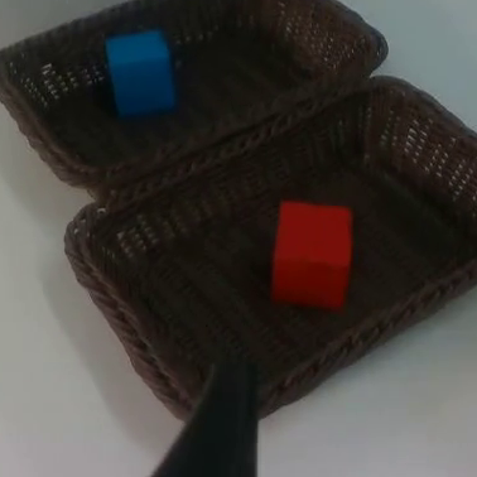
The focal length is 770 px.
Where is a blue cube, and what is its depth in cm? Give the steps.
Pixel: (139, 72)
Edge pixels: (133, 33), (150, 114)
Span in pixels = √((150 − 133)² + (114 − 33)²) = 83 px
Physical span ≈ 6.9 cm
Depth = focal length × physical span ÷ span in pixels = 770 × 6.9 ÷ 83 = 64.0 cm
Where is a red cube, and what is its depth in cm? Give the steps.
Pixel: (312, 254)
Edge pixels: (307, 306), (317, 205)
Span in pixels = √((317 − 307)² + (306 − 205)²) = 101 px
Physical span ≈ 6.8 cm
Depth = focal length × physical span ÷ span in pixels = 770 × 6.8 ÷ 101 = 51.8 cm
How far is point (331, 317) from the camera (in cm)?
51.7
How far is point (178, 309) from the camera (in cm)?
52.4
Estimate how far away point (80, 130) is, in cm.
64.9
